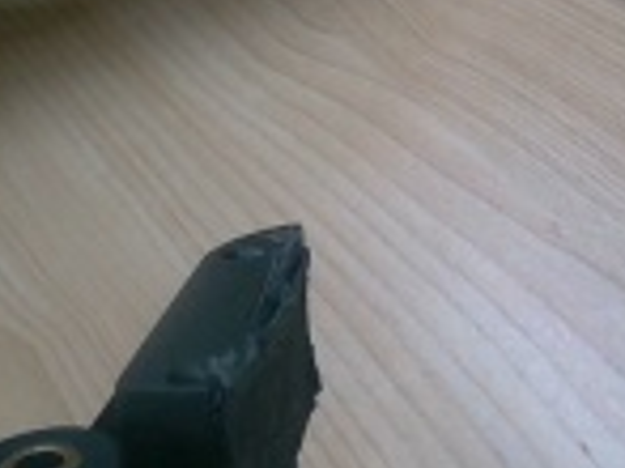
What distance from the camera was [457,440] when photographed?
0.195 metres

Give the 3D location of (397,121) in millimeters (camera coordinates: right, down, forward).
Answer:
(24, -31, 254)

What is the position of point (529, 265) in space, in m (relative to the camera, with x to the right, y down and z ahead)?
(0.051, 0.008, 0.212)

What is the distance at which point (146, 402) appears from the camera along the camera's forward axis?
0.235ft

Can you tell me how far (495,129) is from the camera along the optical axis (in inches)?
9.43

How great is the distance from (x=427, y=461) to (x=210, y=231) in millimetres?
93

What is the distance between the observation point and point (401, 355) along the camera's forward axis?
0.212 meters

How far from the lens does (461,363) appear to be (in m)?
0.205

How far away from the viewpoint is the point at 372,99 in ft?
0.858

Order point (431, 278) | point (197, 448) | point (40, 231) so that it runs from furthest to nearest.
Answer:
1. point (40, 231)
2. point (431, 278)
3. point (197, 448)

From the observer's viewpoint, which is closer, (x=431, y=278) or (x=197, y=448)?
(x=197, y=448)

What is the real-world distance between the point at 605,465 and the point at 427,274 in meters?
0.064

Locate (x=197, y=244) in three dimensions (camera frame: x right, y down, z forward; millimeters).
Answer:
(-29, 3, 254)

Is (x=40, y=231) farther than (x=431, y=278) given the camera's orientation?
Yes

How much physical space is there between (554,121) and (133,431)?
0.184 meters

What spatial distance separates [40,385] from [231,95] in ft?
0.324

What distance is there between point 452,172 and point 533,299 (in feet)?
0.148

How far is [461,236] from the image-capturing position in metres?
0.224

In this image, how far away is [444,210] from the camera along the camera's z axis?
0.231 meters

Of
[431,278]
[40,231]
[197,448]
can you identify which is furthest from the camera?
[40,231]

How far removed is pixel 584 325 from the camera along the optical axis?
0.652ft
